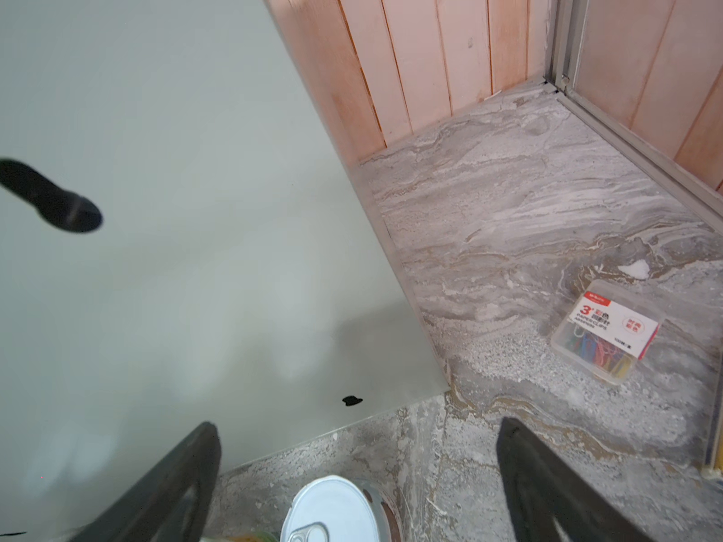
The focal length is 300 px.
Between the point at [45, 166] and the point at [517, 360], the one closer to the camera is the point at [45, 166].
The picture puts the point at [460, 67] at a depth of 0.467 metres.
From the point at [45, 166] to the point at [517, 360] it is 0.315 metres.
Comparing the point at [637, 498] with the point at [117, 33], the nearer to the camera is the point at [117, 33].
Of the point at [585, 490] and the point at [424, 21], the one in front from the camera's view is the point at [585, 490].
The real-world distance between the point at [637, 498] and the point at [117, 33] is approximately 0.336 metres.
